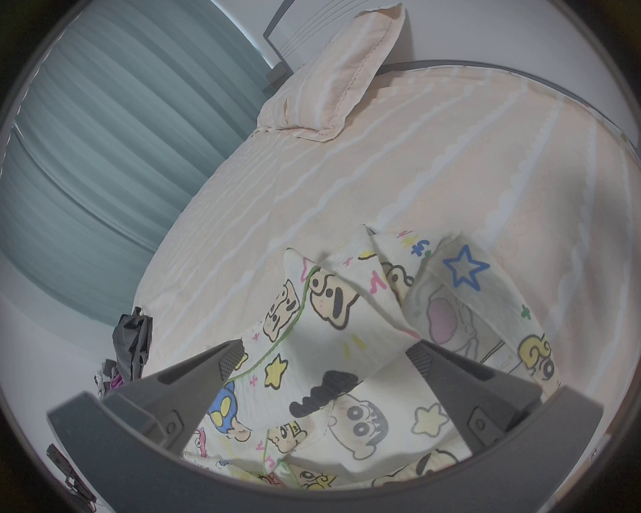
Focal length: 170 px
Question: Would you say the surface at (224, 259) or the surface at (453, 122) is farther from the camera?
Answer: surface at (224, 259)

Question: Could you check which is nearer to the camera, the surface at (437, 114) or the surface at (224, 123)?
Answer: surface at (437, 114)

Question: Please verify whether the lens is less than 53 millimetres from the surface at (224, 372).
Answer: no

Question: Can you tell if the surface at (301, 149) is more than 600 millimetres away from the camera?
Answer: no

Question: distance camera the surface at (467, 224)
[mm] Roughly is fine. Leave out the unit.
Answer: 109

